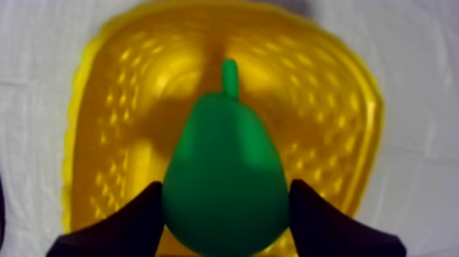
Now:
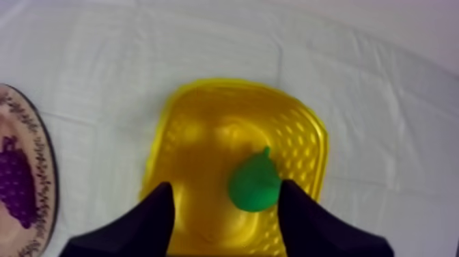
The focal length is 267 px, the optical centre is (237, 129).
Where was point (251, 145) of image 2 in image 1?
[251, 95]
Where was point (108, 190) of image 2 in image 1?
[53, 172]
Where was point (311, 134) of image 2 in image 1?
[352, 95]
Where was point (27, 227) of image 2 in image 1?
out of view
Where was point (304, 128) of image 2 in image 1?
[341, 82]
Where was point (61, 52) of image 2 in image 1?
out of view
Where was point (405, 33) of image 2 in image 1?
out of view
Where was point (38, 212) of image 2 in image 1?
out of view
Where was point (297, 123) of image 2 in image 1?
[329, 73]
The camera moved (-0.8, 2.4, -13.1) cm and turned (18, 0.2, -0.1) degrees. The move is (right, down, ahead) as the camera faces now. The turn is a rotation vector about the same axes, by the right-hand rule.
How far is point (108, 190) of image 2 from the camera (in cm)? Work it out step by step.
Same point in image 1: (53, 172)
Lens distortion: too large to triangulate
Depth by eye ~ 32.0 cm
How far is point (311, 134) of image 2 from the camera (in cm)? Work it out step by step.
Same point in image 1: (352, 95)
Lens distortion: too large to triangulate
Depth by eye ~ 29.3 cm
